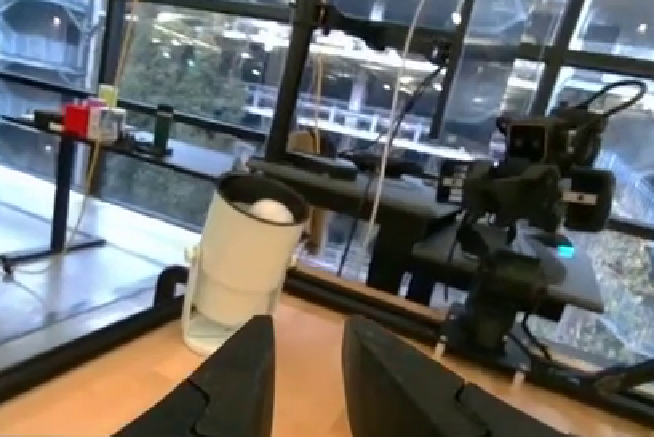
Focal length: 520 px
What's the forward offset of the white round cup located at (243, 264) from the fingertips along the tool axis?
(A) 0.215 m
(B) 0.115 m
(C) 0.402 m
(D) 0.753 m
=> (C)
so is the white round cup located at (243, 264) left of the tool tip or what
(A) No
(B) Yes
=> (B)
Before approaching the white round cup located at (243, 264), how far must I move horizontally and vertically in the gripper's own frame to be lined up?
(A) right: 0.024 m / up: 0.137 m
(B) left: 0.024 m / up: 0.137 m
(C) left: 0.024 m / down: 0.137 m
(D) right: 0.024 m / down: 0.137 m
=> (C)
